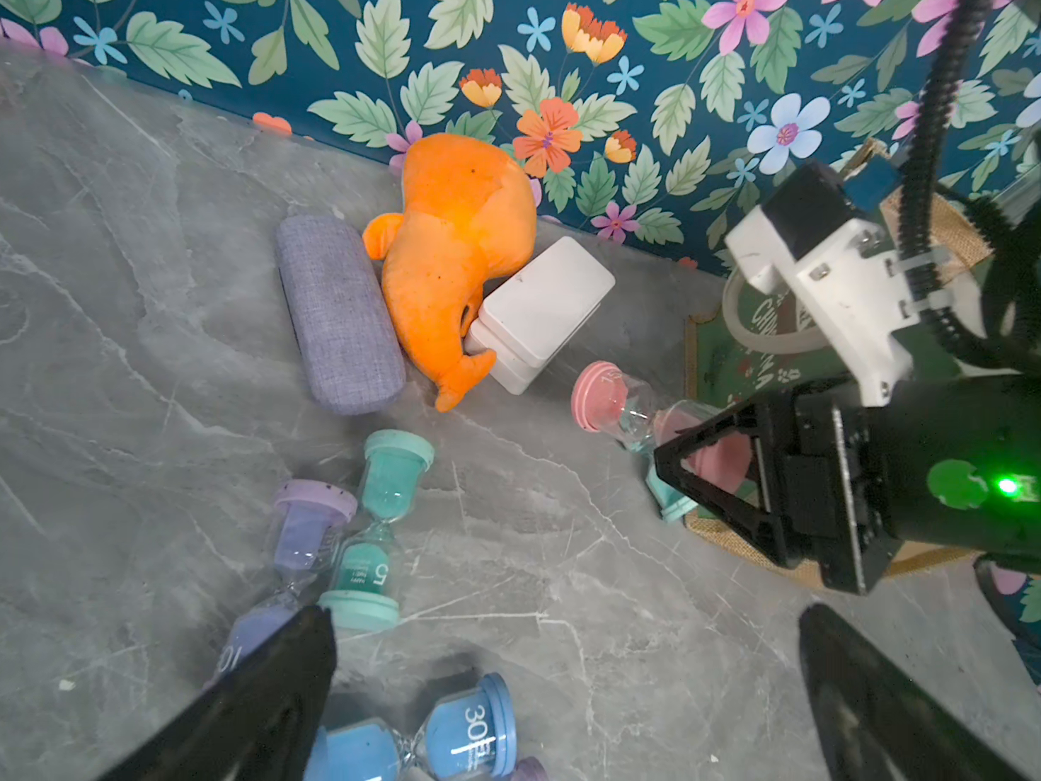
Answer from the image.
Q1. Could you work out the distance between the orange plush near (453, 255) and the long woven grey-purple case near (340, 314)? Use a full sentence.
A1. Between the orange plush and the long woven grey-purple case, the distance is 8.9cm.

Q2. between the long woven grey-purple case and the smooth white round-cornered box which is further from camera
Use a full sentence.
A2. Comparing the long woven grey-purple case with the smooth white round-cornered box, the object at greater depth is the smooth white round-cornered box.

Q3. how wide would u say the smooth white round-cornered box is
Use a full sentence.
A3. The estimated width of the smooth white round-cornered box is 6.7cm.

